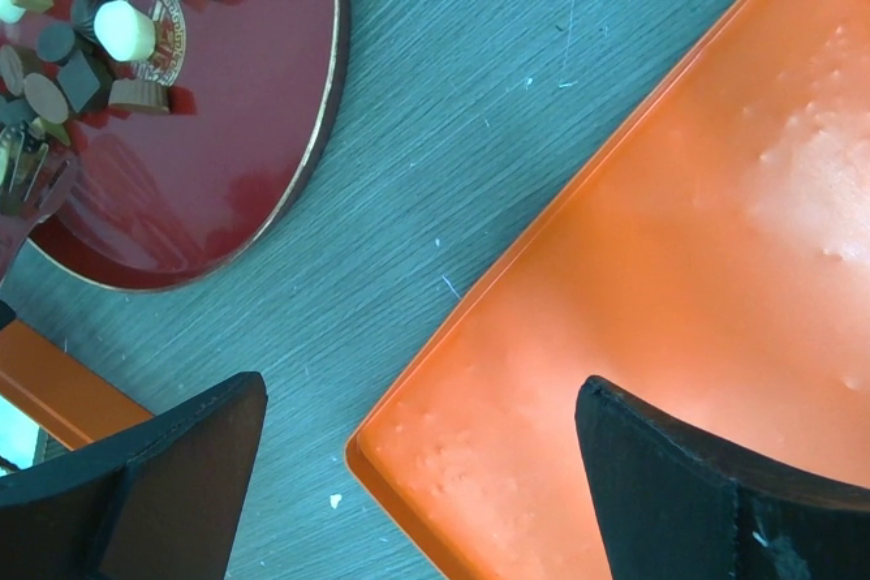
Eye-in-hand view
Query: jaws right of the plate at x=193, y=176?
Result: yes
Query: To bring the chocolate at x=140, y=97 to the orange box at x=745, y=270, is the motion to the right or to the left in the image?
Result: right
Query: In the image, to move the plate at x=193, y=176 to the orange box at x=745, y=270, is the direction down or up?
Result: down
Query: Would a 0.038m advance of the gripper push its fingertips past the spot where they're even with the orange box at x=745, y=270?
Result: no
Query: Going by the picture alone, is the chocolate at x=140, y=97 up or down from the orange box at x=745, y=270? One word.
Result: up
